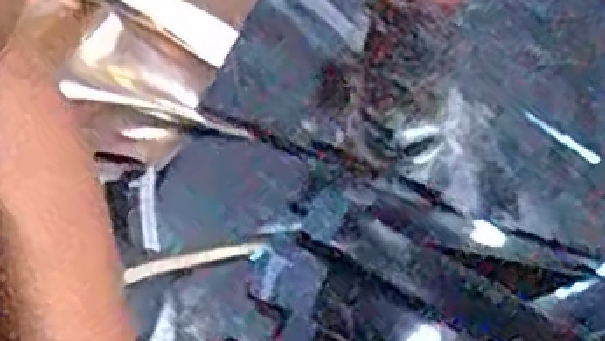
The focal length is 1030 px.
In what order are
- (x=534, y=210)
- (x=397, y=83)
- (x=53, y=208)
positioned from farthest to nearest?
(x=534, y=210) > (x=397, y=83) > (x=53, y=208)

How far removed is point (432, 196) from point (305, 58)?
0.366ft

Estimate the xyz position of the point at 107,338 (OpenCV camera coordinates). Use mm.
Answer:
(-68, 59, 363)

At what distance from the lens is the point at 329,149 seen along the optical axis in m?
0.567

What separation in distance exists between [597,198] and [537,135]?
0.161 feet

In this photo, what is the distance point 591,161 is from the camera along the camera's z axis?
0.583 m

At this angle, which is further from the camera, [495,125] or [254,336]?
[495,125]

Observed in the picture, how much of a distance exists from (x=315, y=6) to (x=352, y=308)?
19.4 cm

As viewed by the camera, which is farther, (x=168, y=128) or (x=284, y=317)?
(x=168, y=128)

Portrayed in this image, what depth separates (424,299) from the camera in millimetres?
528

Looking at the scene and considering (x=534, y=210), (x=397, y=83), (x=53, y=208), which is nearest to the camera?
(x=53, y=208)

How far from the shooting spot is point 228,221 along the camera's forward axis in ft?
1.829

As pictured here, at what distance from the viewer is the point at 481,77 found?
59.8 centimetres

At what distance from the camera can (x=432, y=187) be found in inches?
22.20

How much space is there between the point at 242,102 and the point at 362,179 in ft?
0.278

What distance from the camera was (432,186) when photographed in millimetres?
564

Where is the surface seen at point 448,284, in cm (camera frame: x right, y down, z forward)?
(7.5, 5.8, 53.0)

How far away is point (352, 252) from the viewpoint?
541 millimetres

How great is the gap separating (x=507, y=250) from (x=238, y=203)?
14.7 centimetres

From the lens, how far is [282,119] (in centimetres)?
57.9

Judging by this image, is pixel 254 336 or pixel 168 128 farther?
pixel 168 128

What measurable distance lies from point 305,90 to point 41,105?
24.3 centimetres

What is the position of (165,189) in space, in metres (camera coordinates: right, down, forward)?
(-0.076, 0.010, 0.567)
